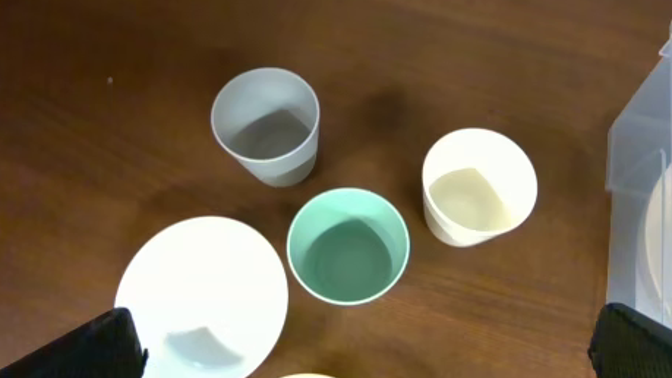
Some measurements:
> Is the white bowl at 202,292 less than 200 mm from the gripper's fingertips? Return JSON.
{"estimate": false}
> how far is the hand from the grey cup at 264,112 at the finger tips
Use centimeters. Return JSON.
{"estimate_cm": 32.2}
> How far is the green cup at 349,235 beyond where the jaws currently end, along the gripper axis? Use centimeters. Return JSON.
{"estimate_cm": 24.8}
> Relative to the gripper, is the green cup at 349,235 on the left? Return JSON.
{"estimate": true}
